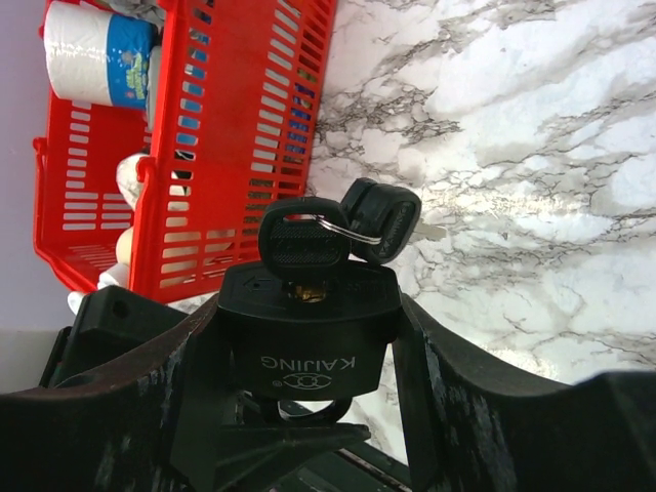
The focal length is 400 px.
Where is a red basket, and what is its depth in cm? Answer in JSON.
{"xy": [253, 55], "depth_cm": 42.2}
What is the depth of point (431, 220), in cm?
43.7
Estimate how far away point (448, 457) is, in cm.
7.6
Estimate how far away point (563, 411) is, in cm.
4.3
